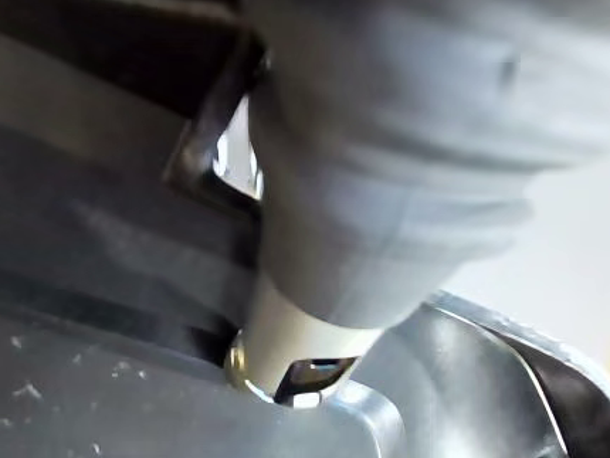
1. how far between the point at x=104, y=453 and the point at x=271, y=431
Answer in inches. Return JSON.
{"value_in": 1.6}
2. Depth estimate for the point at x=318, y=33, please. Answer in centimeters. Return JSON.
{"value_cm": 5.0}
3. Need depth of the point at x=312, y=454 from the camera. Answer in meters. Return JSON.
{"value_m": 0.109}
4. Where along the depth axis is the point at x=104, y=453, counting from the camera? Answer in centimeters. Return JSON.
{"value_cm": 9.1}
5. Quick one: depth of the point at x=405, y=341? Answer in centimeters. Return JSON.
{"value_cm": 12.1}
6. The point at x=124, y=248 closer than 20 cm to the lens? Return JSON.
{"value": true}
